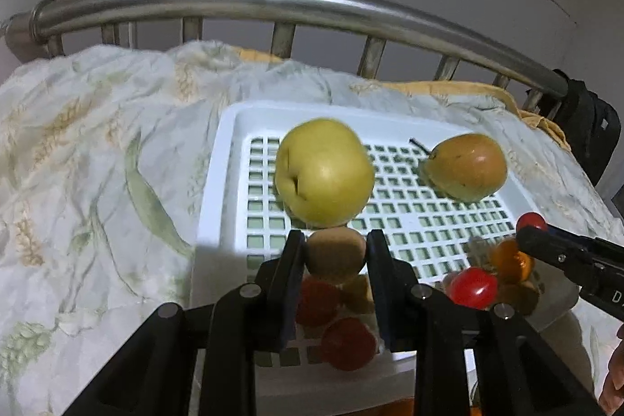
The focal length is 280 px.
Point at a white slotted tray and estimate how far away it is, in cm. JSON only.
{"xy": [244, 225], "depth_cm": 18.4}
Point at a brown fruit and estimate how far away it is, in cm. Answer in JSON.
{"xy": [468, 166], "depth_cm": 22.5}
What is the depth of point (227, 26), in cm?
117.5
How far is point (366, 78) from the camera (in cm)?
42.5
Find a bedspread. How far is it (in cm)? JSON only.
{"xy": [129, 142], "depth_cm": 21.1}
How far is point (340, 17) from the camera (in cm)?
34.4
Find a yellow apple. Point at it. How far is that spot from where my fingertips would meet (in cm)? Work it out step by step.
Where the fingertips would meet: at (334, 239), depth ≈ 13.1 cm
Yellow apple: at (324, 170), depth ≈ 16.1 cm
Forward = object depth − fingertip depth = 16.1 − 13.1 = 3.0 cm
Right of the fingertips ≈ -0.5 cm
Down from the fingertips ≈ -3.3 cm
Straight-line distance = √(forward² + right² + down²) = √(3.0² + (-0.5)² + (-3.3)²) = 4.5 cm
